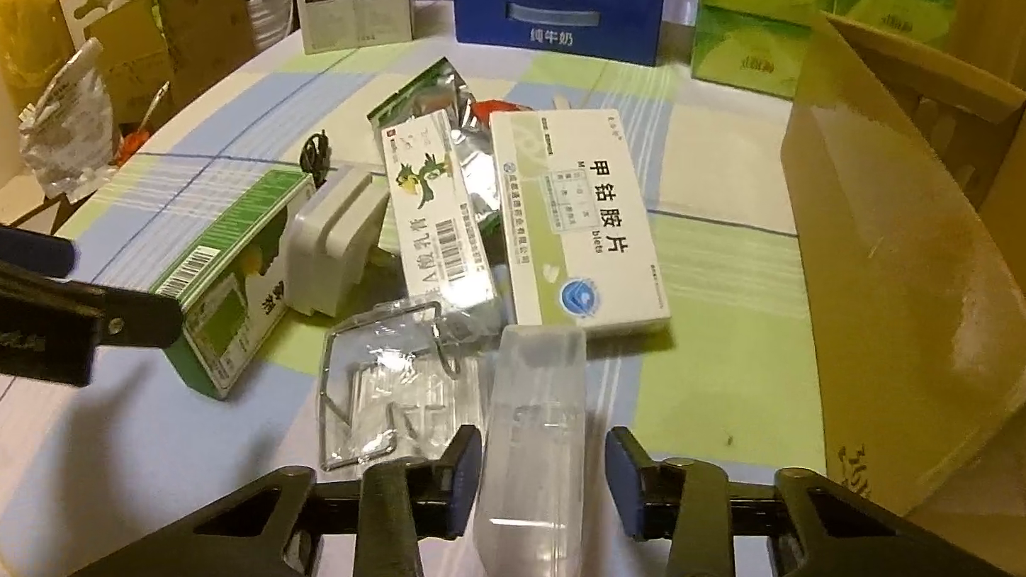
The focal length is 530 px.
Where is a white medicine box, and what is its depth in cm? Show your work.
Position in the image: (580, 232)
Edges: (506, 231), (646, 213)
Apparent span = sqrt((646 - 506)^2 + (231 - 213)^2) = 141 px
Real span ≈ 7.0 cm
Distance from the camera = focal length * real span / apparent span = 530 * 7.0 / 141 = 26.3 cm
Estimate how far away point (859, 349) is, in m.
0.196
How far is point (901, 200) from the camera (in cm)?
16.9
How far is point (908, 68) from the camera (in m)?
0.301
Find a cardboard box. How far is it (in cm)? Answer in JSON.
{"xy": [920, 275], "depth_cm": 15.0}
